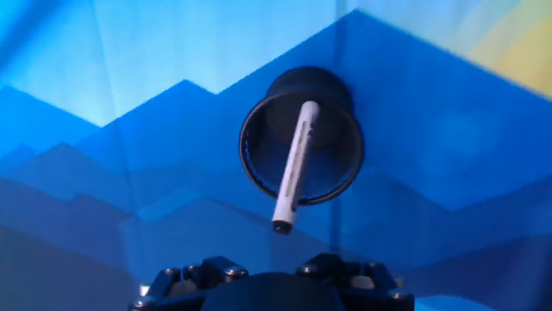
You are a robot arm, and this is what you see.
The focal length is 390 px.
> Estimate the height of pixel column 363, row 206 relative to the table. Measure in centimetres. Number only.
0.0
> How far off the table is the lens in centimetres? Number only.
36.1
